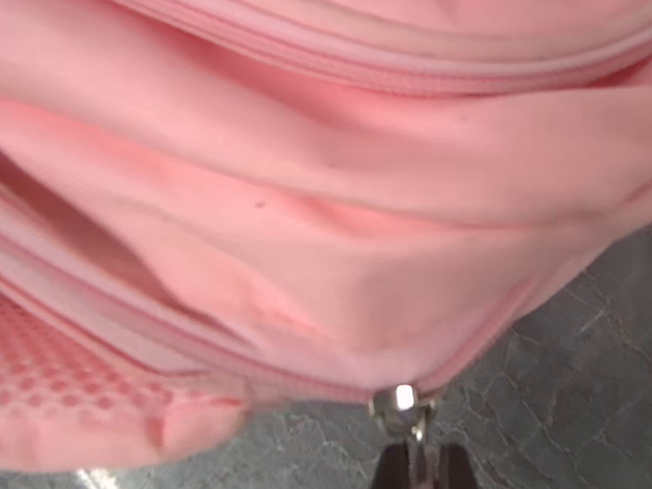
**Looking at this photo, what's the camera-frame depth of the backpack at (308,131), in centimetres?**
7.8

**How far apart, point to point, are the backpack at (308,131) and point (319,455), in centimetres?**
9.7

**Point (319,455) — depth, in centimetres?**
14.8

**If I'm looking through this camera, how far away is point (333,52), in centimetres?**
7.6

